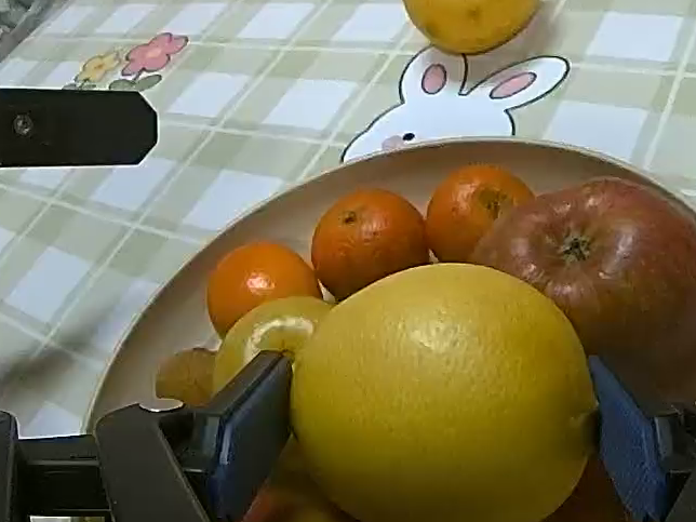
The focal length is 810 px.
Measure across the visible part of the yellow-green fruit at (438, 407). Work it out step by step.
Actual size ≈ 4.7 cm
Edges: (298, 439), (588, 374)
Apparent size = √((588 − 298)² + (439 − 374)²) = 297 px
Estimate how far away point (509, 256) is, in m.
0.185
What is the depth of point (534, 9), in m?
0.342
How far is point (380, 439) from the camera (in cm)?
11.4
